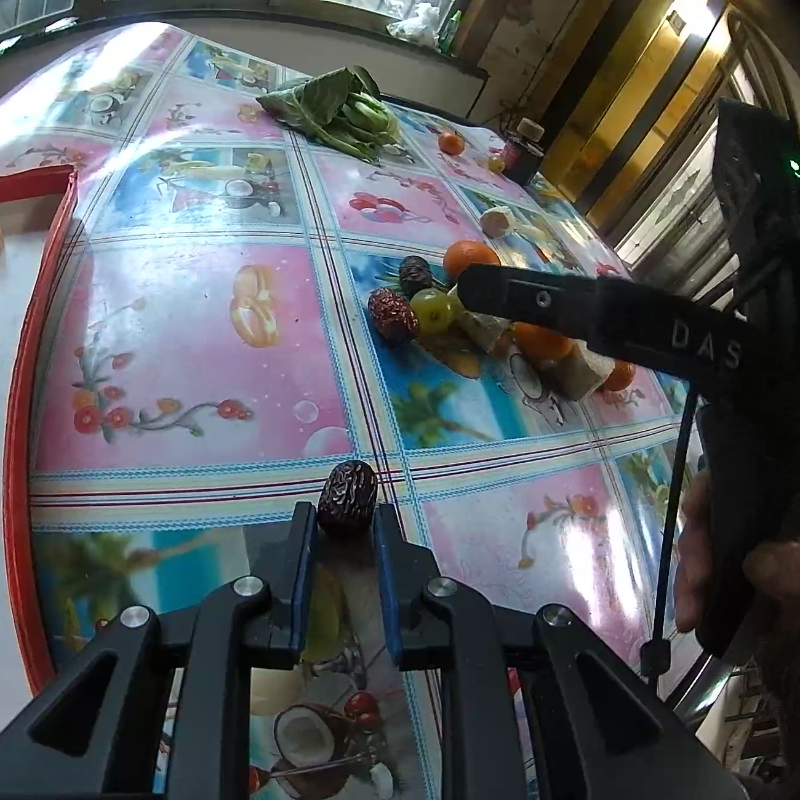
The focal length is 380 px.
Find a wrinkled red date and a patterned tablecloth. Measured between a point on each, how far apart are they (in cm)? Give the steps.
Wrinkled red date: at (347, 498), depth ≈ 12.1 cm
Patterned tablecloth: at (201, 369), depth ≈ 14.4 cm
Difference in the image plane ≈ 7.4 cm
Depth difference = 14.4 - 12.1 = 2.3 cm
Total distance = √(difference in the image plane² + depth difference²) = √(7.4² + 2.3²) = 7.7 cm
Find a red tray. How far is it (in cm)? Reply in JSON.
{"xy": [41, 295], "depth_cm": 11.0}
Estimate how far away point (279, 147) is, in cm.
25.8
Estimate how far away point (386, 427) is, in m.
0.156
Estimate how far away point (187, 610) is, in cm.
7.5
